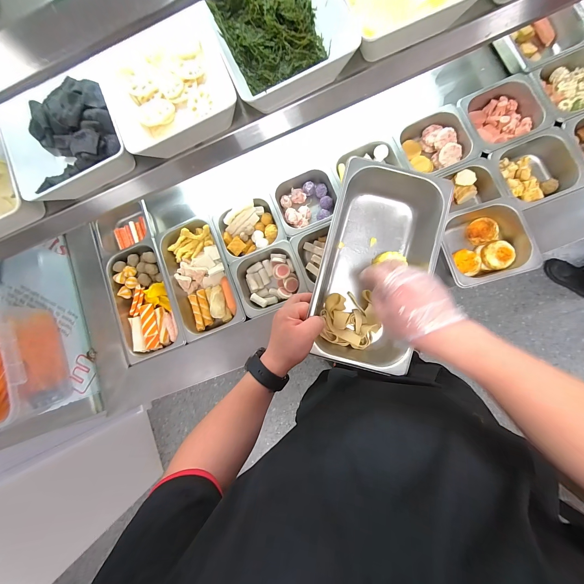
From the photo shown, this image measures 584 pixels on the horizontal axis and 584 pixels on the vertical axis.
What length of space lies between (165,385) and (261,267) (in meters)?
0.421

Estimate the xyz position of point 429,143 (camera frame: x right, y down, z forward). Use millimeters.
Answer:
(372, -400, 679)

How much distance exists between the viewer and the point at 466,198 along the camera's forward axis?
65.3cm

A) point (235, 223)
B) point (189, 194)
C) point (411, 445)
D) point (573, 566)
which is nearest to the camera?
point (573, 566)

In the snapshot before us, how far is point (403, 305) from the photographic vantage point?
299mm

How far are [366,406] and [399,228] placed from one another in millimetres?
314

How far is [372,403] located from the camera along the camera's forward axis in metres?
0.350

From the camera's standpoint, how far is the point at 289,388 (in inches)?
55.46

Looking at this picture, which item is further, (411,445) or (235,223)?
(235,223)

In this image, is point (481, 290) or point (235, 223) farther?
point (481, 290)

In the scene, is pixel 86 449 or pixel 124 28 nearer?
pixel 124 28

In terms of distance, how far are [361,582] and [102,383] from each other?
2.552 feet

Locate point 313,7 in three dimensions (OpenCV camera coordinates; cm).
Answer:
(3.7, -50.5, 44.7)

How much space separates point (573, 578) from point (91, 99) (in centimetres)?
85.2

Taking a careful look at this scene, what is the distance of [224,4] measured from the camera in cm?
46.2

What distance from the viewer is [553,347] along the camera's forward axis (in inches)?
48.91

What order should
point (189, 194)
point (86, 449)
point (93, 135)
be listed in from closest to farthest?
point (93, 135) < point (189, 194) < point (86, 449)

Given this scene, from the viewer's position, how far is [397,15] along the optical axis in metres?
0.436

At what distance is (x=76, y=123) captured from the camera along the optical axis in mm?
475

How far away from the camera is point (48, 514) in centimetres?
96.1

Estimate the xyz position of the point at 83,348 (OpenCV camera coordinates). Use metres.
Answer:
(-0.579, 0.156, 0.699)

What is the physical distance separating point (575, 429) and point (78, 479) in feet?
5.019

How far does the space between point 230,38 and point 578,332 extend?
6.140 feet
